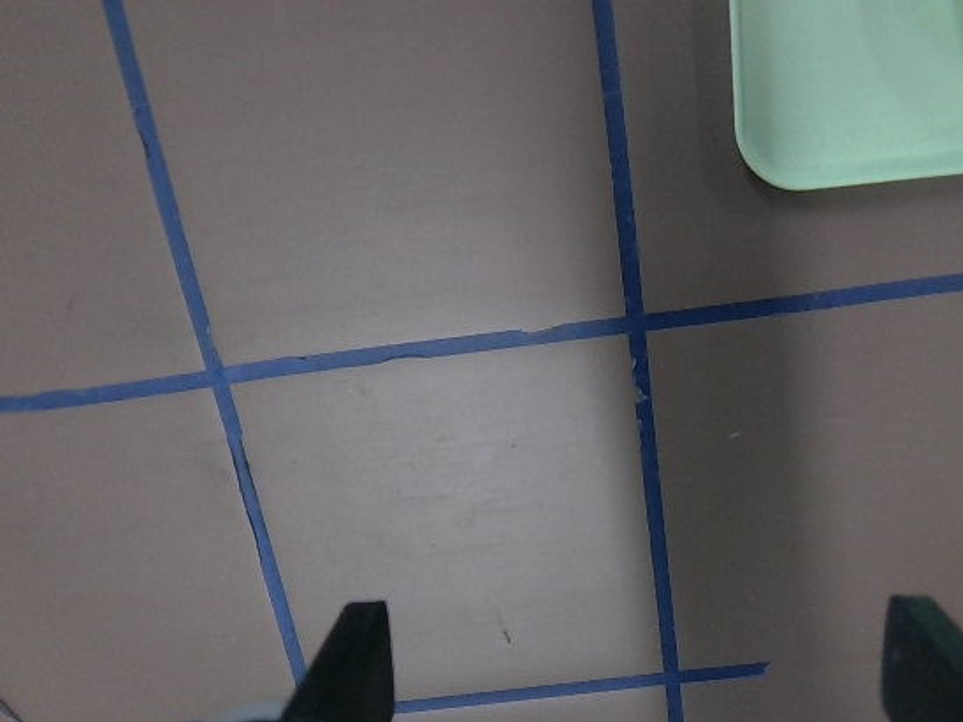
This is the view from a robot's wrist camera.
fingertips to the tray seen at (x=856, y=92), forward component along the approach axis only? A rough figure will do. 11 in.
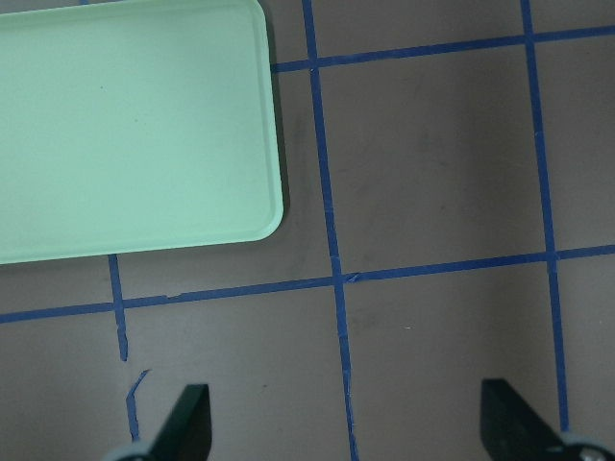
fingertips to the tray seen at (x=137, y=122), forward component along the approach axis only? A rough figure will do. 13 in.
